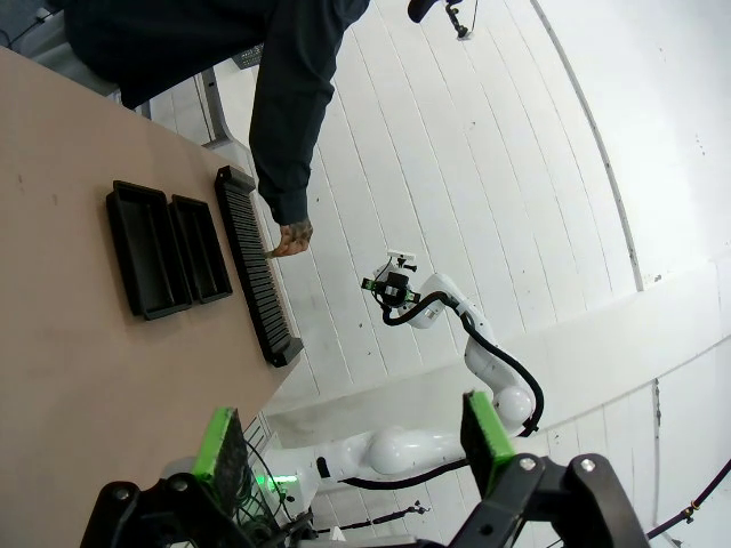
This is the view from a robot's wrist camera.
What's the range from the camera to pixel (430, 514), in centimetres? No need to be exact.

Approximately 212 centimetres.

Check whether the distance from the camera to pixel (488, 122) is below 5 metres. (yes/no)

yes

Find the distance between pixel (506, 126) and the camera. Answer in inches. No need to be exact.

Roughly 79 inches.

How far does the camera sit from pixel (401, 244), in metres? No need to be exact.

That's 2.05 metres.

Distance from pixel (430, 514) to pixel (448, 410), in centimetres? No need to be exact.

Around 71 centimetres.

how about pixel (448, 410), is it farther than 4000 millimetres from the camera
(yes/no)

no

